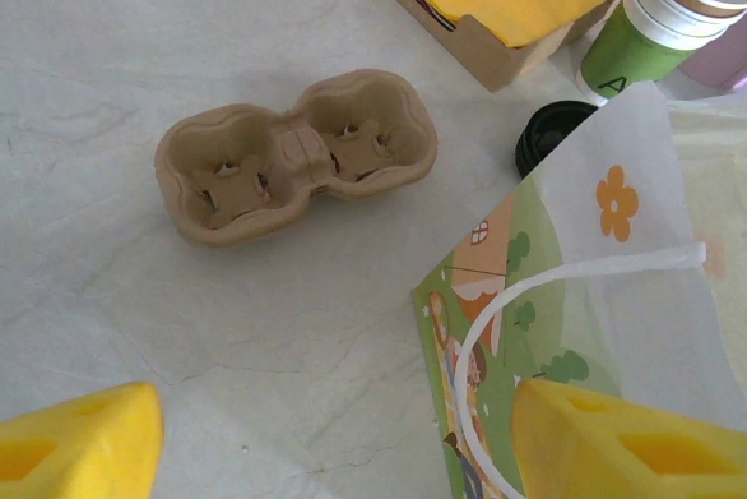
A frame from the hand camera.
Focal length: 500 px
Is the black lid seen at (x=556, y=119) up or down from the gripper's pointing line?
down

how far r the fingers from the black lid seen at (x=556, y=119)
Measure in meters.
0.422

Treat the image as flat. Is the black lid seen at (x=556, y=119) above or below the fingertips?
above

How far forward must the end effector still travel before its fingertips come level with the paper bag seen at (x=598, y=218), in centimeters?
9.2

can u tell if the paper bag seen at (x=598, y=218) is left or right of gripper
right

